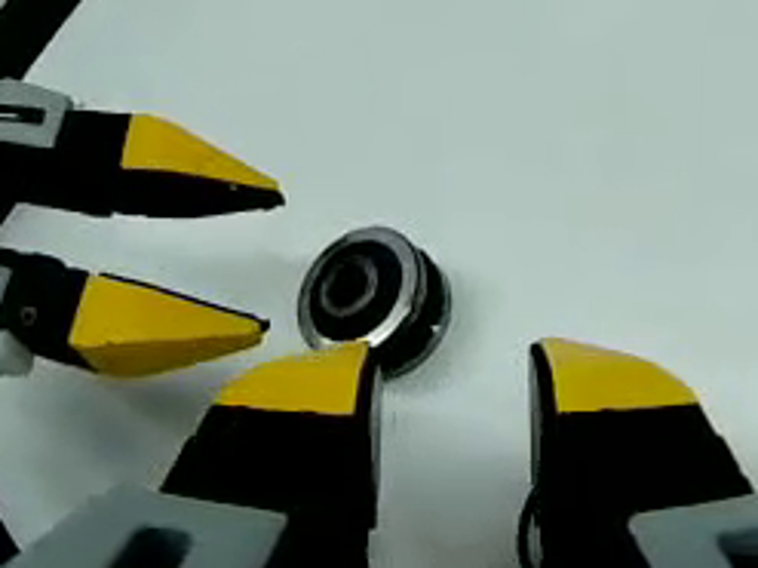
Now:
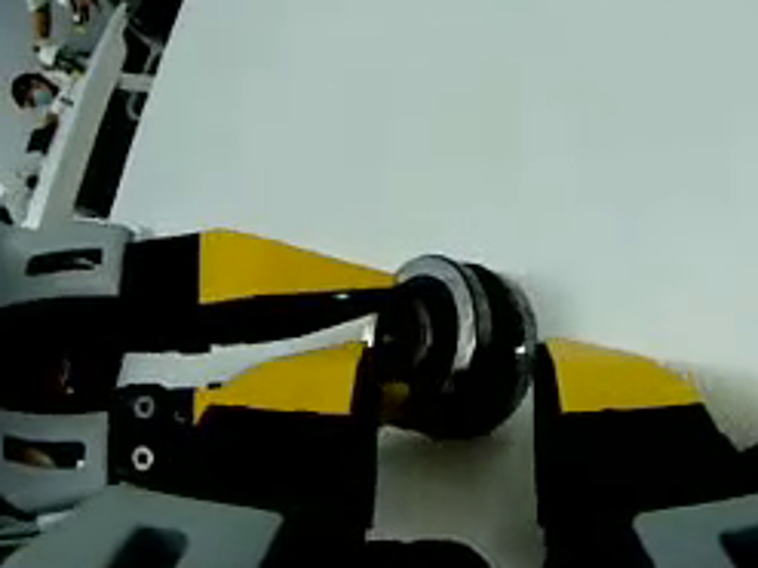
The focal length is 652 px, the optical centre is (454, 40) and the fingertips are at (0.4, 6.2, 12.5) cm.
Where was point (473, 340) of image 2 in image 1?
[407, 308]
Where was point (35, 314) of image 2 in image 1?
out of view
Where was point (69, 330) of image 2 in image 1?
out of view
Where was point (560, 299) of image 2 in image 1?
[474, 294]
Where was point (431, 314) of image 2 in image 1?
[378, 276]
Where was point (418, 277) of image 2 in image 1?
[374, 243]
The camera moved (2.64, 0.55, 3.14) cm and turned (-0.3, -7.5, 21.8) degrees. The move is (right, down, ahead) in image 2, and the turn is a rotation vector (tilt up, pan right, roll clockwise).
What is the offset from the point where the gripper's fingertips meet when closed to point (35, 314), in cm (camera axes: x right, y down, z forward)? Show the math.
In image 1: out of view, so can't triangulate
Depth by eye ≈ 13.2 cm
Right of the camera ≈ -10.8 cm
Down from the camera ≈ 7.1 cm
From the fingertips = (right, down, depth) - fingertips = (-10.8, 7.1, 13.2) - (0.4, 6.2, 12.5) = (-11.2, 0.9, 0.7) cm
If I closed now, would that point be between the fingertips? no
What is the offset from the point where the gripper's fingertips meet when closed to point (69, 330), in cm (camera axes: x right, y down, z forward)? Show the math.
In image 1: out of view, so can't triangulate
Depth by eye ≈ 13.8 cm
Right of the camera ≈ -10.2 cm
Down from the camera ≈ 7.6 cm
From the fingertips = (right, down, depth) - fingertips = (-10.2, 7.6, 13.8) - (0.4, 6.2, 12.5) = (-10.6, 1.4, 1.3) cm
If I closed now, would that point be between the fingertips? no
